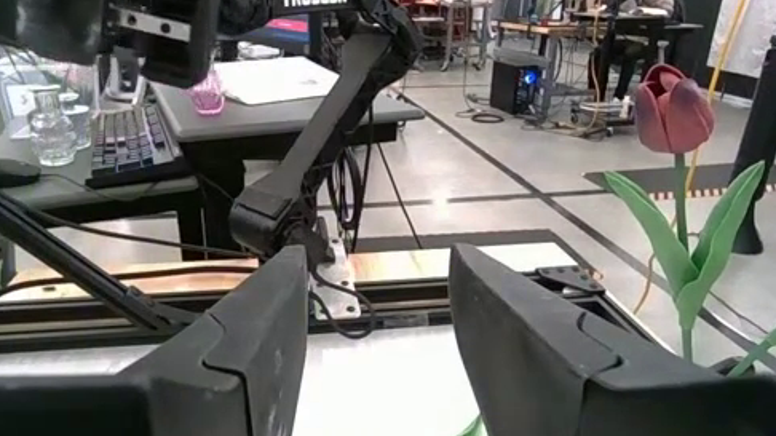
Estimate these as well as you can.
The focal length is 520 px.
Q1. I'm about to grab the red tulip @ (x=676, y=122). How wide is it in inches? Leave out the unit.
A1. 1.7

